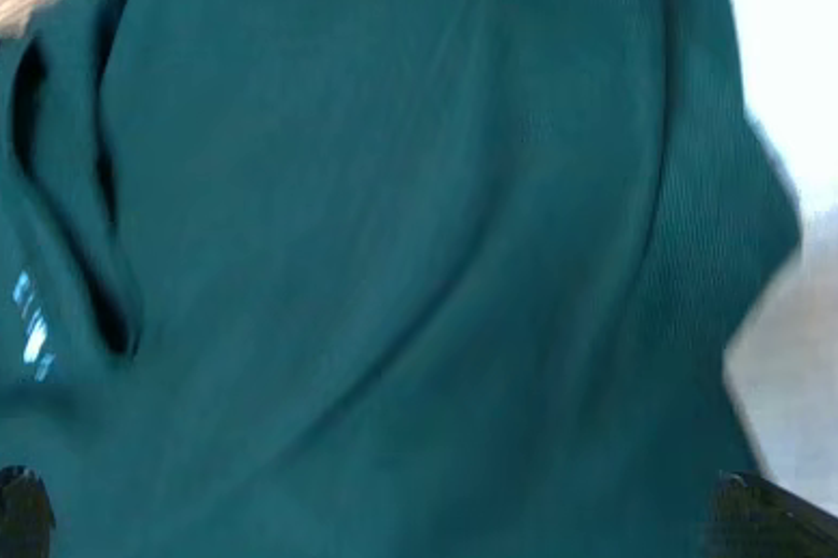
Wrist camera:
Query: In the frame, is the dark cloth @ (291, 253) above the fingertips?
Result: Yes
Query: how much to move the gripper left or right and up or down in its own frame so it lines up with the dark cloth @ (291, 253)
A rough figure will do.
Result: Left by 3 cm, then down by 3 cm
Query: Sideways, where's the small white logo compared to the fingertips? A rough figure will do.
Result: Left by 15 cm
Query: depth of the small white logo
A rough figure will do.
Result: Around 30 cm
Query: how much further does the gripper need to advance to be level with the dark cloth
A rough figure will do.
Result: Around 16 cm
